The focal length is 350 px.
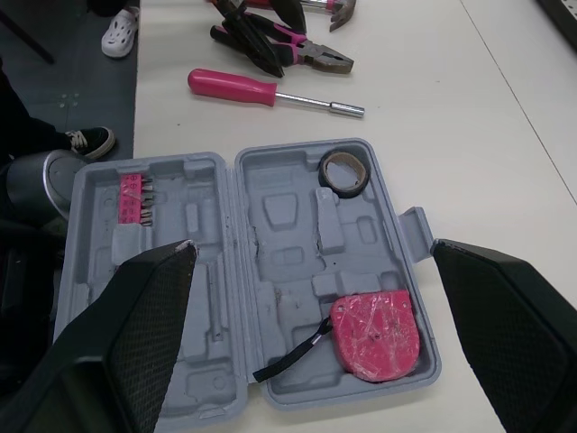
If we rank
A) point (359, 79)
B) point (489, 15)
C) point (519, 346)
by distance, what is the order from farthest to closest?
point (489, 15)
point (359, 79)
point (519, 346)

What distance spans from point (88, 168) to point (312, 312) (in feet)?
0.689

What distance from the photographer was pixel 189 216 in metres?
0.273

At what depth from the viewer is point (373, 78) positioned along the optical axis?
354 mm

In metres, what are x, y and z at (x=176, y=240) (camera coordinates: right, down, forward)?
(-0.084, 0.016, 0.265)

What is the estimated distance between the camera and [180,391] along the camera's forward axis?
0.719 feet

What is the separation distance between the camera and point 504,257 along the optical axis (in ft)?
0.255

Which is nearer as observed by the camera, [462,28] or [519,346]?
[519,346]

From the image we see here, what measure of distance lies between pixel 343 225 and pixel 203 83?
7.39 inches

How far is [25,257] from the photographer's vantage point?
0.288m

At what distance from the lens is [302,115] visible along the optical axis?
1.083ft

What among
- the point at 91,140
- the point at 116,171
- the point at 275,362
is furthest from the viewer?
the point at 91,140

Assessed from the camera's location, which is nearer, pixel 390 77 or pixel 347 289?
pixel 347 289

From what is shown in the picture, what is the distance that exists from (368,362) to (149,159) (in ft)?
0.737

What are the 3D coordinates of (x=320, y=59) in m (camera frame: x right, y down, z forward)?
(0.033, -0.158, 0.347)

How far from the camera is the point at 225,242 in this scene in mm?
256

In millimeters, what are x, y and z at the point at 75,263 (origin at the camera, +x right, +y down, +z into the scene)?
(-150, 32, 248)

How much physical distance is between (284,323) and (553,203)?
0.833ft

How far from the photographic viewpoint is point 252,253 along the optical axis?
0.259 m

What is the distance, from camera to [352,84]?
0.349 meters

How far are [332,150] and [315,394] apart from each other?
18.8 centimetres

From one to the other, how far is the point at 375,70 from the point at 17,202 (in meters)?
0.367

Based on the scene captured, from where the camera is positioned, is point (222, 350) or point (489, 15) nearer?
point (222, 350)
